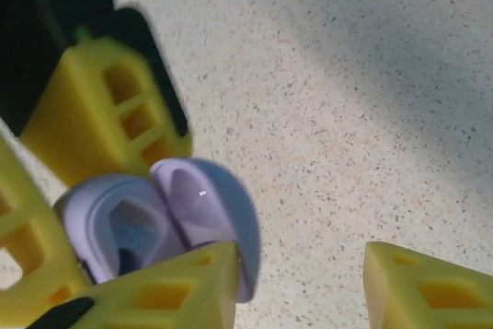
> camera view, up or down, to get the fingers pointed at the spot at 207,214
Up
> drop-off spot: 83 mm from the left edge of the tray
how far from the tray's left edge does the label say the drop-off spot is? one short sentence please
the label says it's 83 mm from the left edge.
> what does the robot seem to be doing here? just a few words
handling a small object
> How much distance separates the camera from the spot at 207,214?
90 millimetres
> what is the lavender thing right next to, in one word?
gripper
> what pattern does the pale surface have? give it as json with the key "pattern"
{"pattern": "speckled"}
